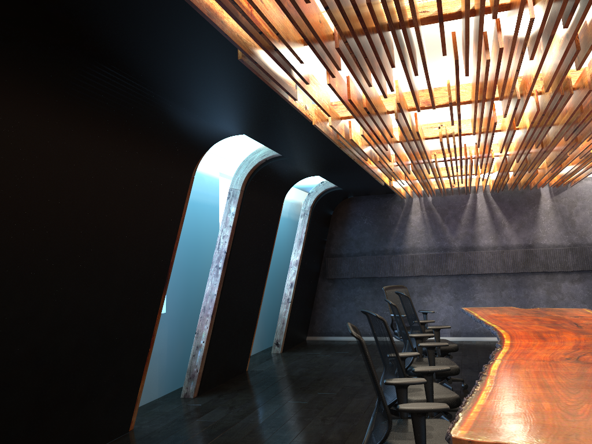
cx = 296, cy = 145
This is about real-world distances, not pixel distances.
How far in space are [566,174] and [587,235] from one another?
6.56ft

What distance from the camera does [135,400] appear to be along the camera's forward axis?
17.3ft

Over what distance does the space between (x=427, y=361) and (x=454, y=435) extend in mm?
3199

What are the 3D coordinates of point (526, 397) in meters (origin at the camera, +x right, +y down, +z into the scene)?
(1.35, 1.47, 2.96)

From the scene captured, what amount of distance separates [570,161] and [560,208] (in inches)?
126

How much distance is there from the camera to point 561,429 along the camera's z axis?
7.86 feet

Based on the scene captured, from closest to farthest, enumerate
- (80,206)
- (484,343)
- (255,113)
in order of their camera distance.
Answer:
1. (80,206)
2. (255,113)
3. (484,343)

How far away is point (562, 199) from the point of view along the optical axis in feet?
33.2

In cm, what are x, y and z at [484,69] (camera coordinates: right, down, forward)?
(135, -55, 364)

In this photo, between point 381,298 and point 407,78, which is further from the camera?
point 381,298

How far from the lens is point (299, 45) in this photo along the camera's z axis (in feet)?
10.8

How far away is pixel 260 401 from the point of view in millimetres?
6239

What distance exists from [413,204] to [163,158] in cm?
719

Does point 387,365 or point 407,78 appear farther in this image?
point 387,365

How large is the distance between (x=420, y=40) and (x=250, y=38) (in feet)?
3.47

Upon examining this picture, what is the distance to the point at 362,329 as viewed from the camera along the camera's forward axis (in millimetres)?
10807

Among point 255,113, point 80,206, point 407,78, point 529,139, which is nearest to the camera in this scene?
point 407,78

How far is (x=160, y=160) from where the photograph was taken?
5032 millimetres

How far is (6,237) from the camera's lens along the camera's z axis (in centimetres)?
350

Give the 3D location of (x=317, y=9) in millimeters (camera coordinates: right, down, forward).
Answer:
(124, -800, 2972)

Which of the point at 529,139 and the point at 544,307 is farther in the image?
the point at 544,307

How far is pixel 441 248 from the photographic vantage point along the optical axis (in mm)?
10645

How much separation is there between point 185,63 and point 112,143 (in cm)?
123
